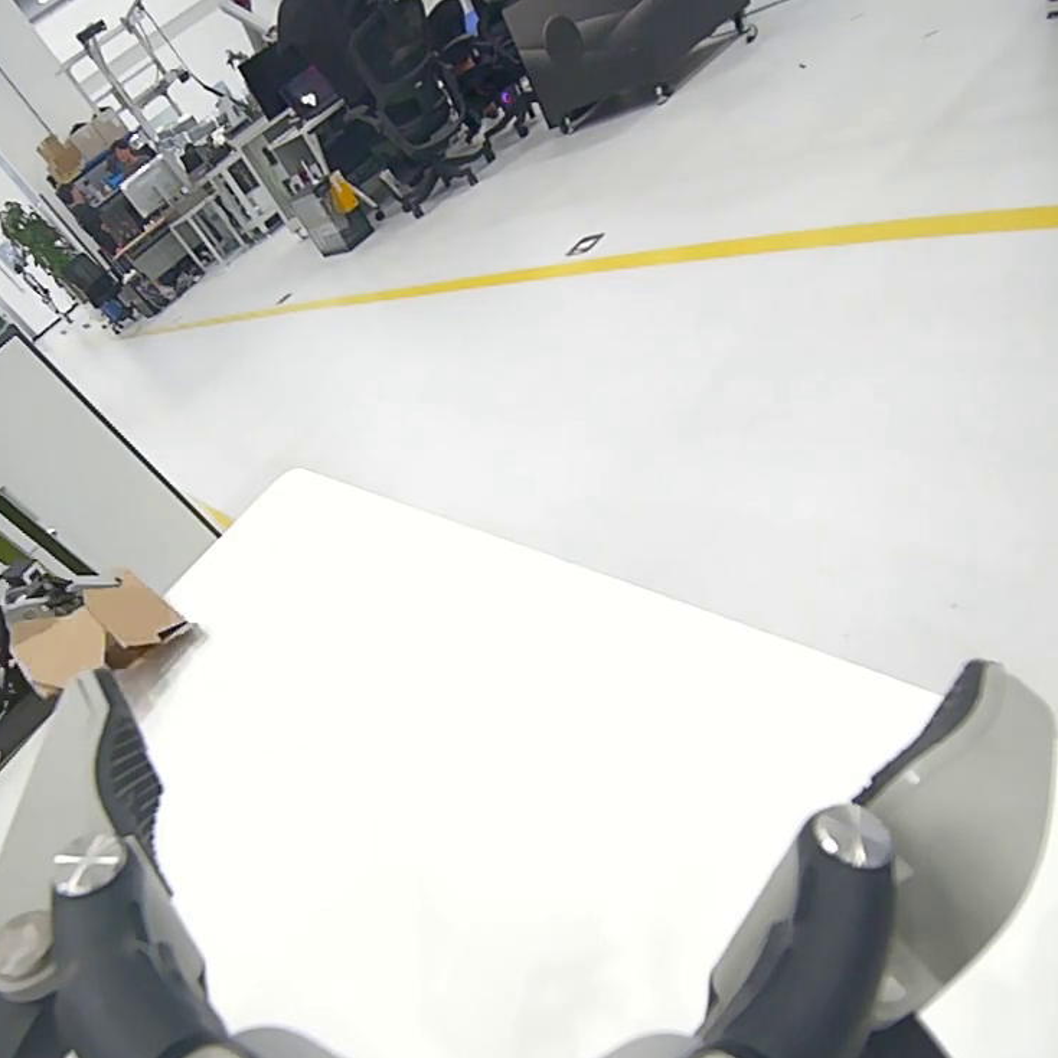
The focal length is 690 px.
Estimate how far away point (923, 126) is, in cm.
193.5
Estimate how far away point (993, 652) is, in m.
0.906
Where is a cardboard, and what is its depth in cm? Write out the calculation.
Location: (121, 623)
Edge pixels: (24, 672), (160, 596)
Size in pixels = sqrt((160 - 24)**2 + (672 - 596)**2) = 156 px
Actual size ~ 14.7 cm
Depth = focal length * actual size / size in pixels = 690 * 14.7 / 156 = 65.0 cm
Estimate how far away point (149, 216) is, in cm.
498.3
